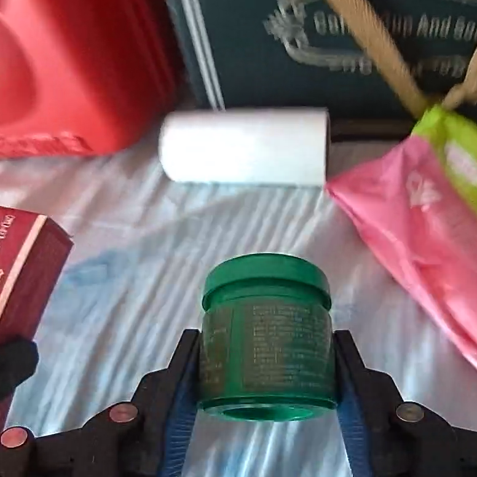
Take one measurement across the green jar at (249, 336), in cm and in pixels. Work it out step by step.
True size ≈ 3.7 cm
Edges: (201, 335), (331, 339)
Apparent size = √((331 − 201)² + (339 − 335)²) = 130 px
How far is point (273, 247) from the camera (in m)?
0.204
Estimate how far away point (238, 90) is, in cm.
22.5
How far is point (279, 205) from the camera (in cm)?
22.1
